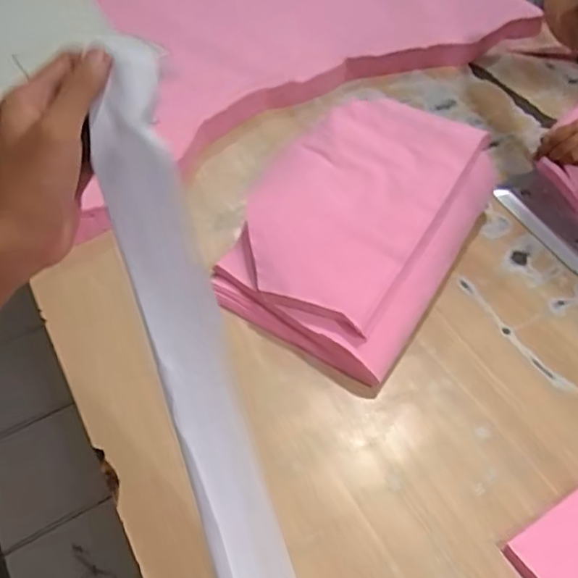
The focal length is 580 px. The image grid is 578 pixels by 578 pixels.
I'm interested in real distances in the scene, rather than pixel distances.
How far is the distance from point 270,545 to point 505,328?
46.2cm

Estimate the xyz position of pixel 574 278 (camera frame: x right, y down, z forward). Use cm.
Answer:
(43.2, -1.6, 87.7)

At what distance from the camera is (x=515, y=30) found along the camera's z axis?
1.35m

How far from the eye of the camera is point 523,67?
129.3 cm

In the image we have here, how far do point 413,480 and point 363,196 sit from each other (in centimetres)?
38.2

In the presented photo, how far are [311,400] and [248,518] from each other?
0.716 ft

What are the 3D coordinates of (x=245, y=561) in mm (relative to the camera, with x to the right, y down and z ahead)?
(-40, 248, 527)

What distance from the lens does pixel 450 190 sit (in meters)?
0.81

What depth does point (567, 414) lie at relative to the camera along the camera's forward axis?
0.72 m

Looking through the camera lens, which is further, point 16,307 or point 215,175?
point 16,307

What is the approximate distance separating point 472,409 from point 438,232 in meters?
0.25

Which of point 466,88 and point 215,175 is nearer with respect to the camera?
point 215,175

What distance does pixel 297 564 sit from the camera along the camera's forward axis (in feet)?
2.03

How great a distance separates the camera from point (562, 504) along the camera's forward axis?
650mm

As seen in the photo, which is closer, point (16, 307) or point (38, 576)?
point (38, 576)

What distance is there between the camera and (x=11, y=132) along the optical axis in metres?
0.36

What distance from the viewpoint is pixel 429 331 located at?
800 mm

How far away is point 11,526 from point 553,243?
1386 millimetres

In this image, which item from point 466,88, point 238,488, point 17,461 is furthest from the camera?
point 17,461

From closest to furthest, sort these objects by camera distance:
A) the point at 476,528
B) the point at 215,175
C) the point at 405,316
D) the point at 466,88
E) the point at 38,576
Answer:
the point at 476,528 → the point at 405,316 → the point at 215,175 → the point at 466,88 → the point at 38,576

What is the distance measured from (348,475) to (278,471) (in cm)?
8.2

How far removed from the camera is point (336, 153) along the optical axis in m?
0.85

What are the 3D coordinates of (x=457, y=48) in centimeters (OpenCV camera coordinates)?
(37.3, -53.1, 128.1)
